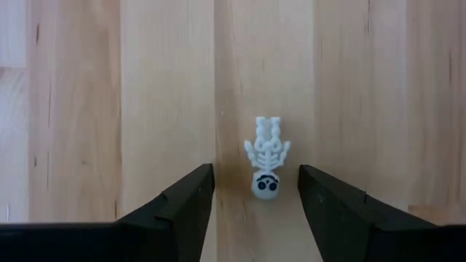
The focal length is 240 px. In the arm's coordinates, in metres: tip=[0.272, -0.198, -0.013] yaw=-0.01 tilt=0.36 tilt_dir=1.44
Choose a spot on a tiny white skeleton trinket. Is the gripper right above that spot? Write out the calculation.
Tiny white skeleton trinket: at (266, 160)
Where the gripper would land: (256, 174)
Offset right in the image ≈ 0.002 m
Offset up in the image ≈ 0.008 m
Image right, in the arm's axes = (cos(yaw), sin(yaw)) = (cos(-0.01), sin(-0.01)) = (1.000, -0.010)
Image up, in the arm's axes = (-sin(yaw), cos(yaw)) = (0.010, 1.000)
Move = offset right · image right + offset up · image up = 0.002 · (1.000, -0.010) + 0.008 · (0.010, 1.000) = (0.002, 0.008) m
Goal = tip + move = (0.272, -0.198) + (0.002, 0.008) = (0.274, -0.190) m
Distance to move = √(0.002² + 0.008²) = 0.008 m
Lined up (within 0.02 m)? 0.008 < 0.02, so yes
